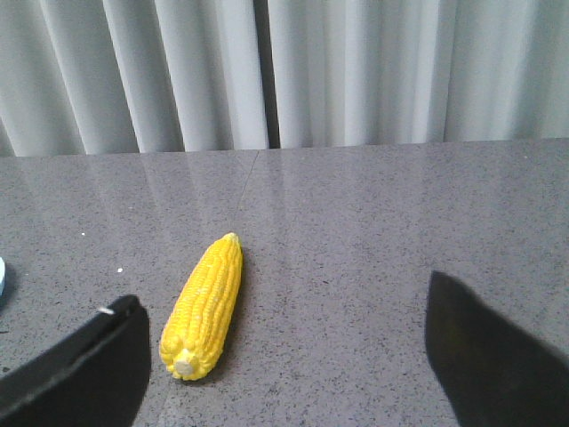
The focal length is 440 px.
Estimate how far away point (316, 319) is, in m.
0.41
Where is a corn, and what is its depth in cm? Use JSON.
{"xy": [196, 328], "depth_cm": 34.3}
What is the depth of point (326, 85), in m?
0.74
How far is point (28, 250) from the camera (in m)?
0.54
